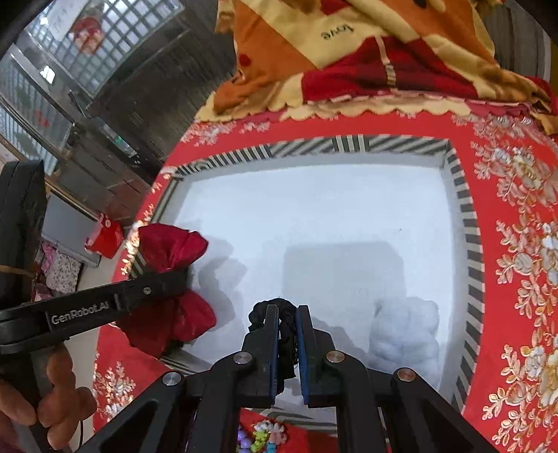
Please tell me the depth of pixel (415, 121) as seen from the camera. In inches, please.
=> 8.9 inches
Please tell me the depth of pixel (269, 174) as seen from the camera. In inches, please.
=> 10.1 inches
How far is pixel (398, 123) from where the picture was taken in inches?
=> 9.2 inches
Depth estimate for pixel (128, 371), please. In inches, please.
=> 8.0 inches
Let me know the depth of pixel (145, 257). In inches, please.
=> 6.6 inches
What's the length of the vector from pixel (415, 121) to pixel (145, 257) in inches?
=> 12.8 inches
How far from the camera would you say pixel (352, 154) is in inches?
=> 8.2 inches
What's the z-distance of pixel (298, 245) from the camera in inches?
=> 7.7 inches
